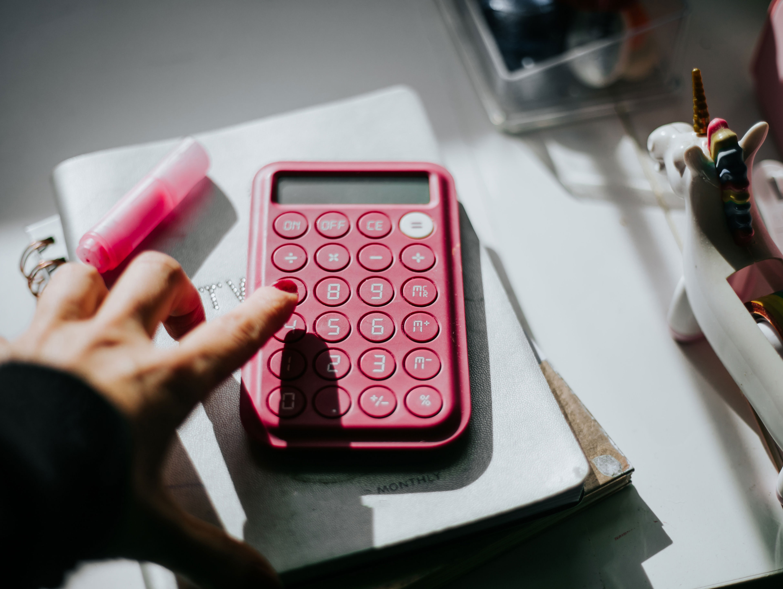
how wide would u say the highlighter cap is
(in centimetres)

2

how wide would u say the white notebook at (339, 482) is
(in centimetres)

18

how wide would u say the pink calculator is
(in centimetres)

8

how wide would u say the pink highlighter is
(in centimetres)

2

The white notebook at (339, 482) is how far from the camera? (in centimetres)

27

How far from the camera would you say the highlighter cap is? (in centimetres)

33

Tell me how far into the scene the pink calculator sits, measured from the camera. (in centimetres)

30

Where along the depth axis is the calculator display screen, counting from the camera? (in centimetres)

33

